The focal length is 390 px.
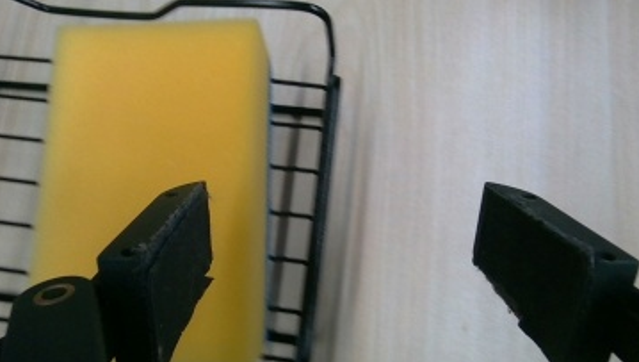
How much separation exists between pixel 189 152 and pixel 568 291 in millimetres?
111

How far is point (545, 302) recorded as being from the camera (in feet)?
0.249

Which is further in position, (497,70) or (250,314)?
(497,70)

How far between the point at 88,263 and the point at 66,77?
66 mm

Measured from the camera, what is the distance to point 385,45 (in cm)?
19.5

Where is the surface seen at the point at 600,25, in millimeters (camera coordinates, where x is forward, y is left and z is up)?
(195, -140, 77)

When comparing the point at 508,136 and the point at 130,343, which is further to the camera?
the point at 508,136

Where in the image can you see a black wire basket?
(324, 147)

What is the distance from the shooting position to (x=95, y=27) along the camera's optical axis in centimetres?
13.8

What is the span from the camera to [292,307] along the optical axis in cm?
17.4

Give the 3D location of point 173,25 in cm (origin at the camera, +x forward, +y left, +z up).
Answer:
(13.7, 5.3, 5.6)

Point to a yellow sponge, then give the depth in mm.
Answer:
[153, 166], 129 mm

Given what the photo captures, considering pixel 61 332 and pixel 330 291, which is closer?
pixel 61 332

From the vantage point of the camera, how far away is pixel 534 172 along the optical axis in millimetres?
183

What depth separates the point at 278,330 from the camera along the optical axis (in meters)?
0.172

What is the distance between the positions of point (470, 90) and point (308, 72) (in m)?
0.080

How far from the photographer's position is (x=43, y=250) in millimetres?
127

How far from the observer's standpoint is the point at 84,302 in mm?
59

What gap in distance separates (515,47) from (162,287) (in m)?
0.197
